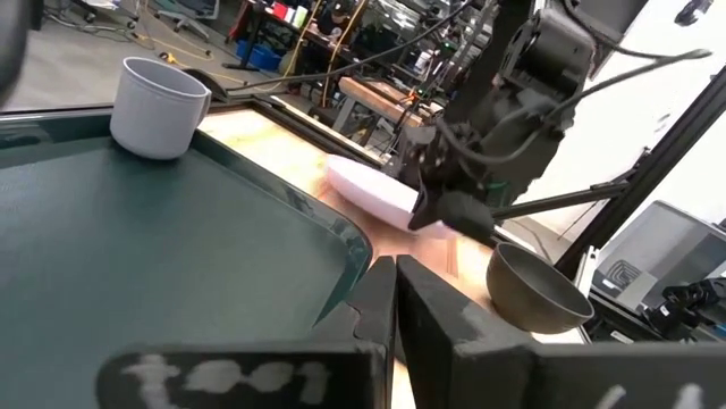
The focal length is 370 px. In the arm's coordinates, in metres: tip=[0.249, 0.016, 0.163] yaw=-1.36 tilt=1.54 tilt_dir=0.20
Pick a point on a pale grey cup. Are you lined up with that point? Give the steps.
Pale grey cup: at (162, 98)
Spot straight below the gripper: below the picture
Offset right in the picture ≈ -0.219 m
Offset up in the picture ≈ 0.321 m
Picture right, in the arm's axes = (cos(yaw), sin(yaw)) = (cos(-1.36), sin(-1.36)) = (0.209, -0.978)
Picture up, in the arm's axes = (-sin(yaw), cos(yaw)) = (0.978, 0.209)
Move = offset right * picture right + offset up * picture up = -0.219 * (0.209, -0.978) + 0.321 * (0.978, 0.209) = (0.268, 0.281) m
Target = tip + move = (0.249, 0.016) + (0.268, 0.281) = (0.517, 0.297) m
Length of the move = sqrt(0.268^2 + 0.281^2) = 0.388 m
Lined up (within 0.02 m)? 0.388 >= 0.02, so no
